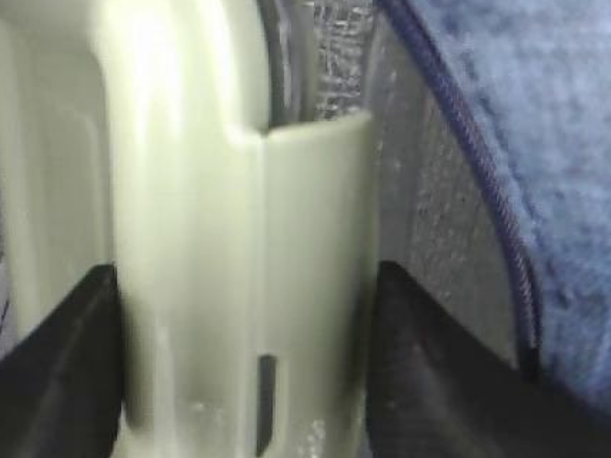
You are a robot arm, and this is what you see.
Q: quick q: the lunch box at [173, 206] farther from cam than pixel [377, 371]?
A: No
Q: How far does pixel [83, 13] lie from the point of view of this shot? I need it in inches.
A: 3.7 inches
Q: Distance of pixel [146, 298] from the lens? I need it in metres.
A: 0.100 metres
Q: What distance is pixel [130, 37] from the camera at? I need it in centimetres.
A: 8.6 centimetres
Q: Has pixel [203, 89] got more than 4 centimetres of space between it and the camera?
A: Yes
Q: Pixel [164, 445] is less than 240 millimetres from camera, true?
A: Yes
